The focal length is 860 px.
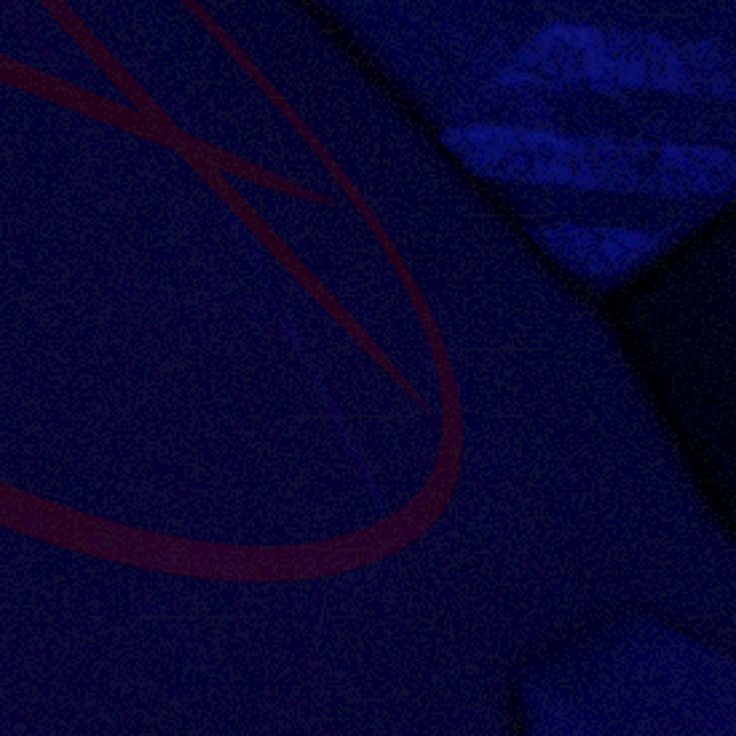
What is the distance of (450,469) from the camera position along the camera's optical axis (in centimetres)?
188

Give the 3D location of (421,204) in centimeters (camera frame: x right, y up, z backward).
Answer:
(17, 44, -254)

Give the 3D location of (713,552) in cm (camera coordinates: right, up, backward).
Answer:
(115, -61, -266)

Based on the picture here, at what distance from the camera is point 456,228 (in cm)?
262

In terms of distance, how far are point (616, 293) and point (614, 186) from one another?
0.45 meters

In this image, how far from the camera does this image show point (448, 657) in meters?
1.52

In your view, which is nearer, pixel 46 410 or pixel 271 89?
pixel 46 410

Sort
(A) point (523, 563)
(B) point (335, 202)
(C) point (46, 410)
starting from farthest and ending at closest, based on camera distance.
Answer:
(B) point (335, 202) > (A) point (523, 563) > (C) point (46, 410)

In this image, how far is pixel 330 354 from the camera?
1.83 m

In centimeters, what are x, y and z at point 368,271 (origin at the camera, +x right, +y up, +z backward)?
(2, 21, -213)

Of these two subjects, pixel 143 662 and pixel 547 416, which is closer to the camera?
pixel 143 662

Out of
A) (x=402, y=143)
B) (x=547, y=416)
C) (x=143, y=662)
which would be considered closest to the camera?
(x=143, y=662)

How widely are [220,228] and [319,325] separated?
251 millimetres

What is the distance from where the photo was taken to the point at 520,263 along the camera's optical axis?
9.31 feet

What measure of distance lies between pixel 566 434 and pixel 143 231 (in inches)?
48.7

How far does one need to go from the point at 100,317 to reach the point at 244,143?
29.0 inches

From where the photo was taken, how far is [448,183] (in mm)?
2770

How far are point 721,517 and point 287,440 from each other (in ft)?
6.39

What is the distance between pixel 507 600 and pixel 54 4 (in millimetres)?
1409

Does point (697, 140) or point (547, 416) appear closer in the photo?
point (547, 416)

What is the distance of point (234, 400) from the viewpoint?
1558mm

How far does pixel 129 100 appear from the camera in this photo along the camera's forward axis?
187cm

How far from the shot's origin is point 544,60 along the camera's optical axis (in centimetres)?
271
